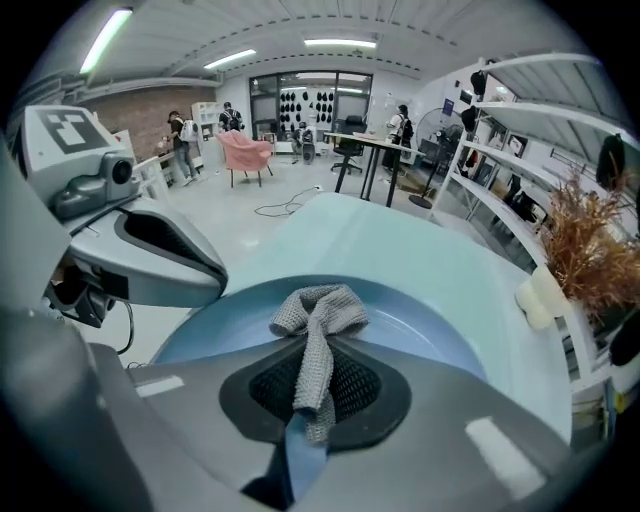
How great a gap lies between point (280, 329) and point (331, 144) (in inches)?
184.72

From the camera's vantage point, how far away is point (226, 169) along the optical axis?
9.420 ft

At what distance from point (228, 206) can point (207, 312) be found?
79.37 inches

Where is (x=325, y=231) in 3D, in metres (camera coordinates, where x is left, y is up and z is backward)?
(-0.011, 0.039, -0.217)

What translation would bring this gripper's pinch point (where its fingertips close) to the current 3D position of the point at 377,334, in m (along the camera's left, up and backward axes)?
(-0.057, -0.011, -0.008)

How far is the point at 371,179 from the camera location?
1.15 metres

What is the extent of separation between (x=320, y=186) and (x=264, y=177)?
1.07m

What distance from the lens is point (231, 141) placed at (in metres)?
1.74

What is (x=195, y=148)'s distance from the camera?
2873 mm

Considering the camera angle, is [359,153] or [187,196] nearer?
[187,196]

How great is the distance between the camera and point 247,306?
0.369 feet

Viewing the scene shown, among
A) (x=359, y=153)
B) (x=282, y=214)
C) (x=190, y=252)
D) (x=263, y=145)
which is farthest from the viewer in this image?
(x=359, y=153)

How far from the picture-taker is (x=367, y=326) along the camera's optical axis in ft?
0.39

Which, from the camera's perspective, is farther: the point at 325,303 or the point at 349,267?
the point at 349,267

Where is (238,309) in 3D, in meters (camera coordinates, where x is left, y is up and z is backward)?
(0.064, -0.041, -0.109)

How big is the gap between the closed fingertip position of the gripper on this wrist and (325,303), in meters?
0.02

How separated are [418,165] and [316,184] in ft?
9.88

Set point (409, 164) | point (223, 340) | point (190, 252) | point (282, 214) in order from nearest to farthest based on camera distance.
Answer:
point (190, 252)
point (223, 340)
point (282, 214)
point (409, 164)

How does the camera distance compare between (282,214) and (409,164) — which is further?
(409,164)

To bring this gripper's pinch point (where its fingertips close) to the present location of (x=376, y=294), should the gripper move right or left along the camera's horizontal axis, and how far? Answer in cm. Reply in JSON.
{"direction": "right", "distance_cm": 5.5}

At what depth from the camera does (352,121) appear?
89.22 inches

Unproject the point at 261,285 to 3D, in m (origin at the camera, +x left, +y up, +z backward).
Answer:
(0.044, -0.021, -0.113)

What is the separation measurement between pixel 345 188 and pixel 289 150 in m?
3.06

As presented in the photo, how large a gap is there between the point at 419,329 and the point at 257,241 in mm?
1328

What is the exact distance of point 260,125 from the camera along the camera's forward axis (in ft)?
11.66

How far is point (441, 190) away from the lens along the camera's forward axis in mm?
1314

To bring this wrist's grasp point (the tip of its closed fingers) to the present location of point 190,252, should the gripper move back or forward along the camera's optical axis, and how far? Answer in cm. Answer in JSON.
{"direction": "back", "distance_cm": 2.9}
